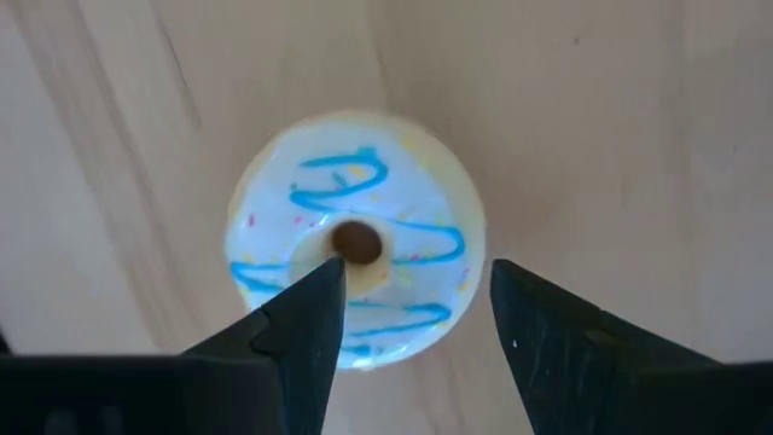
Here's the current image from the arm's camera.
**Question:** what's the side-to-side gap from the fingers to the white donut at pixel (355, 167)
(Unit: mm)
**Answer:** 19mm left

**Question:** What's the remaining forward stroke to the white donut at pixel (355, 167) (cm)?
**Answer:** 1.4cm

